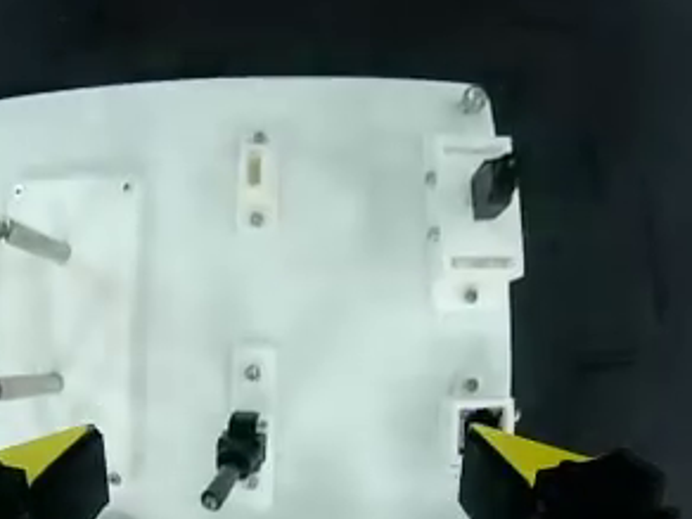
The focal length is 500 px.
Query: Estimate depth: the surface at (626, 337). Answer in a sentence.
Result: The distance from the camera to the surface at (626, 337) is 18.6 centimetres.
Query: Camera-to-surface at (91, 29) range? Answer in a sentence.
Result: The image puts the surface at (91, 29) at a depth of 20.0 centimetres.
Query: Given 30 centimetres, is the smaller black plug at (233, 456) nearer the camera than that? Answer yes or no.
Result: Yes
Query: Taking depth into account, what's the distance between the flat white plastic board at (332, 157) and the smaller black plug at (233, 456)? Answer in a sentence.
Result: The flat white plastic board at (332, 157) and the smaller black plug at (233, 456) sit about 11.3 centimetres from each other.
Query: Relative to the camera, is the surface at (349, 84) farther off than the surface at (122, 344)? Answer yes or no.
Result: Yes
